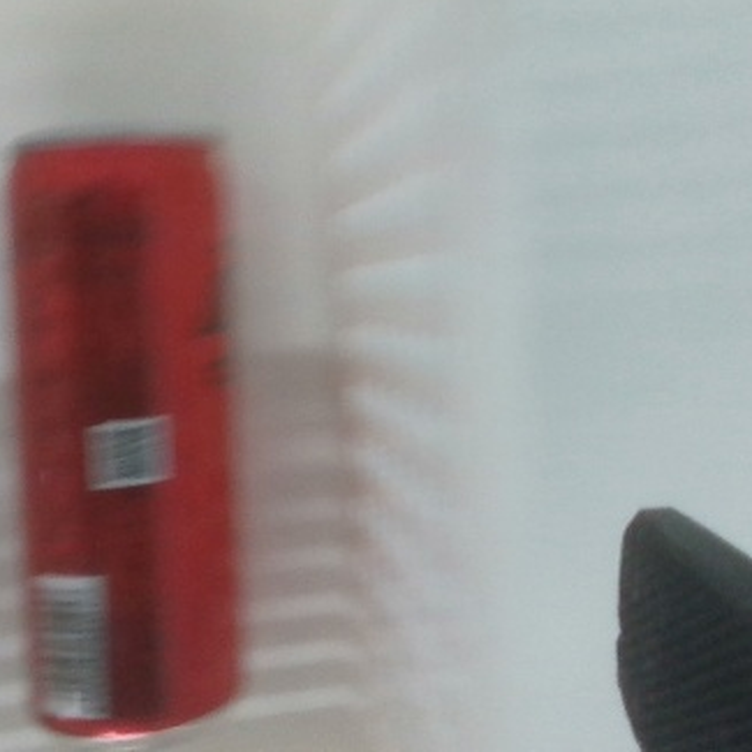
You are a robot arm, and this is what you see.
remaining end effector advance to the red soda can at <119, 429>?
(A) 0.10 m (B) 0.04 m (C) 0.06 m
-> (A)
Looking at the image, is the red soda can at <119, 429> situated on the gripper's left or right?
(A) left (B) right
-> (A)
